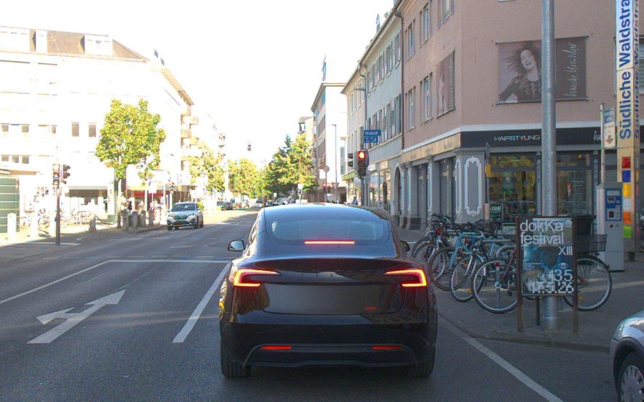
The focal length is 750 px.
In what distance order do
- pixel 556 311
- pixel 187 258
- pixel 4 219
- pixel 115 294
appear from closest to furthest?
pixel 556 311 → pixel 115 294 → pixel 187 258 → pixel 4 219

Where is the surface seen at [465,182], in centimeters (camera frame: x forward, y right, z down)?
(2750, 524, -65)

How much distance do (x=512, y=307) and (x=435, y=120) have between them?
74.3ft

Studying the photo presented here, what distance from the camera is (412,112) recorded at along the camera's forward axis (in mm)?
38306

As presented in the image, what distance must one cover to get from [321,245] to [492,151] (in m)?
22.6

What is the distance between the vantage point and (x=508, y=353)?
7507mm

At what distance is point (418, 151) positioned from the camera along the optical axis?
35327mm

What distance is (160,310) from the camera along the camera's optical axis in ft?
33.6

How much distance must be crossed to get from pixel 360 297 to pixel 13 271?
1365 centimetres

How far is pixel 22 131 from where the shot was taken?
78548 millimetres

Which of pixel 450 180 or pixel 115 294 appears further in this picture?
pixel 450 180

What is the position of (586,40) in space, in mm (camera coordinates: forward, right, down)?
(26310, 9202, -5338)

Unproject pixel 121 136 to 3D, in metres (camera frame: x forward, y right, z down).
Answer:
(44.17, -11.88, -3.68)

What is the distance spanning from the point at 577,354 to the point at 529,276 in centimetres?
128

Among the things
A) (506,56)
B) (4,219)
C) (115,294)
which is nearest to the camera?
(115,294)

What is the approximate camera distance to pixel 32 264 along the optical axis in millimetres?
19488

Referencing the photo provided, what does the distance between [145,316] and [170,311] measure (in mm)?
501

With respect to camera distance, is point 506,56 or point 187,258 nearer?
point 187,258

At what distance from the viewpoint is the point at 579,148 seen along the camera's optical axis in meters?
26.4

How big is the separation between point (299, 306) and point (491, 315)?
4844 millimetres

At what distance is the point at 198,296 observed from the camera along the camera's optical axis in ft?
38.9

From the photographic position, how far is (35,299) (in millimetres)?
11766

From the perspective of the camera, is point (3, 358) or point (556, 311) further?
point (556, 311)
